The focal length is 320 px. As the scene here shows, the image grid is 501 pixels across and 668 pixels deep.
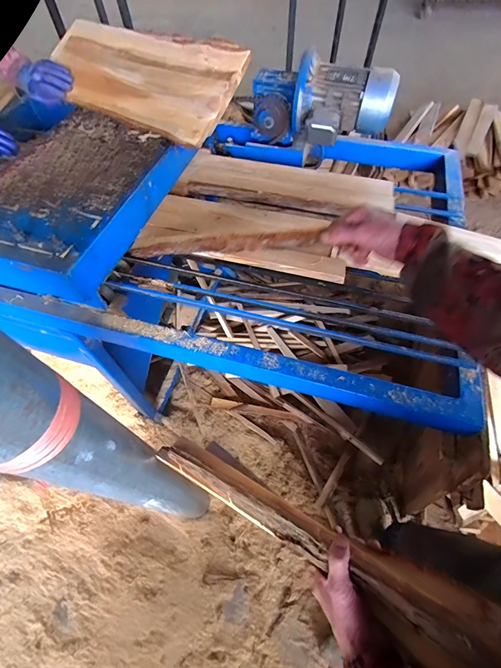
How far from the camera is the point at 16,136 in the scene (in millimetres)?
1028

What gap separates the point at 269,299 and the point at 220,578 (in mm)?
1116

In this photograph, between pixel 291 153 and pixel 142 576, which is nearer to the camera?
pixel 291 153

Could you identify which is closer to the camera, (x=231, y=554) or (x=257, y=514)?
(x=257, y=514)

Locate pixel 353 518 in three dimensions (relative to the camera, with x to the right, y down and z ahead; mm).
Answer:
(383, 689, 1181)

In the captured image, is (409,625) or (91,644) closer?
(409,625)

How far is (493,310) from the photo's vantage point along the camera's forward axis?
1.252 ft

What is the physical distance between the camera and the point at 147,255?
0.706 metres

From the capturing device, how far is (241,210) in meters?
0.791

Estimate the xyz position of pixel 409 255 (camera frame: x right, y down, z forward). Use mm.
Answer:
(219, -108, 437)

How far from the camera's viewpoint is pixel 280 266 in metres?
0.685

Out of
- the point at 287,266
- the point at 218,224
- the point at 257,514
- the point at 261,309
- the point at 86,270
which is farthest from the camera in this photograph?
the point at 261,309

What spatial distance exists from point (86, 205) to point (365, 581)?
0.752 m

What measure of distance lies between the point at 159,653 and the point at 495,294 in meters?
1.356

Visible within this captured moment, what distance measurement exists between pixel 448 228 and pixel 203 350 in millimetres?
641

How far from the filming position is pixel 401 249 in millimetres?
438

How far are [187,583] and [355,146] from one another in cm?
155.6

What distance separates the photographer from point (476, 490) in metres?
0.578

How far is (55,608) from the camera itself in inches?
42.06

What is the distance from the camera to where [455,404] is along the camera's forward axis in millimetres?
534

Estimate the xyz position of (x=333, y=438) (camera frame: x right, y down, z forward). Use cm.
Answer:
(34.2, 43.0, 130.9)

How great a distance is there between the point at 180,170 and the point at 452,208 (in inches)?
27.61

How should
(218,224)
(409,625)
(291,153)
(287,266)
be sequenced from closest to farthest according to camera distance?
(409,625), (287,266), (218,224), (291,153)
